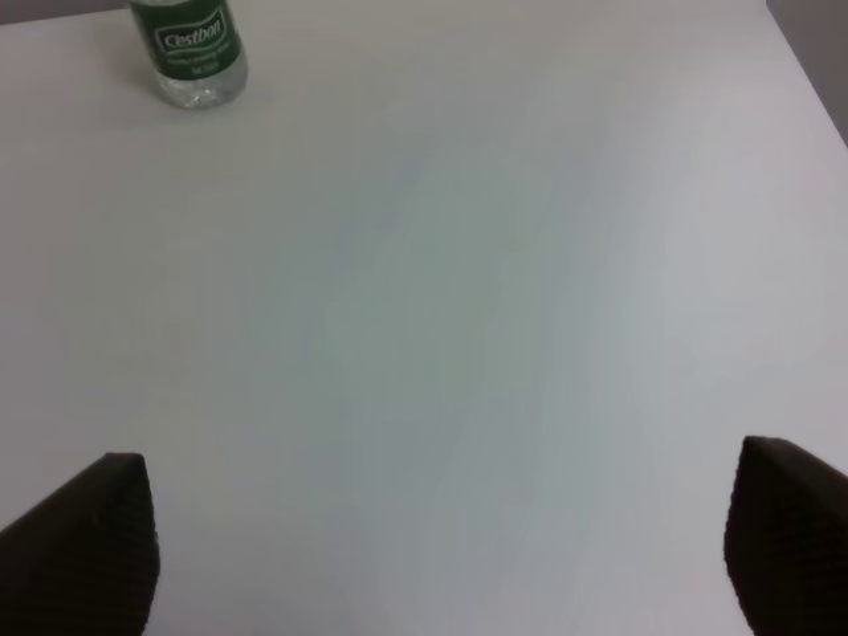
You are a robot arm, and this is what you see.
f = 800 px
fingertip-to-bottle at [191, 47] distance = 39.3 centimetres
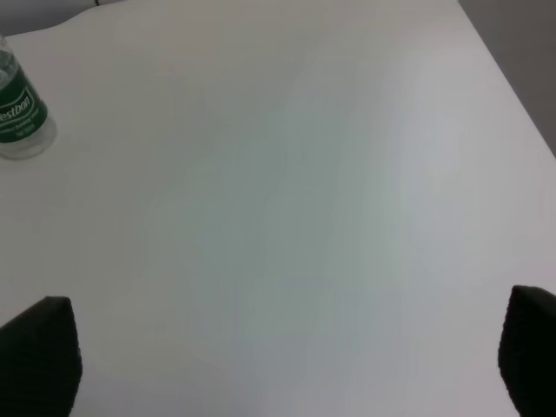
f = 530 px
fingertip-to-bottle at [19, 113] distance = 33.4 centimetres
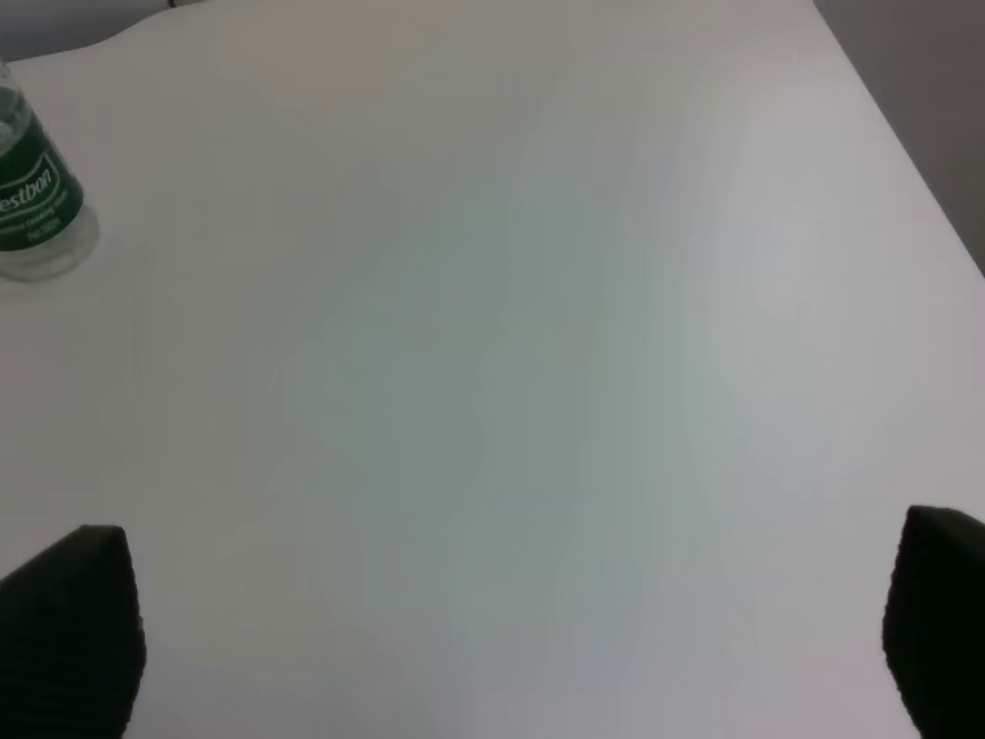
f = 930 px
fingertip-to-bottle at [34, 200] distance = 33.4 centimetres
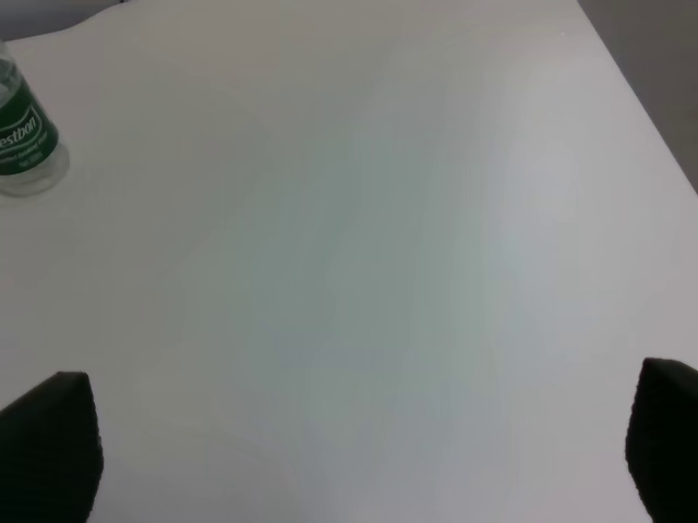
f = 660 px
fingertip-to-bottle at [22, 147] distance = 33.4 centimetres
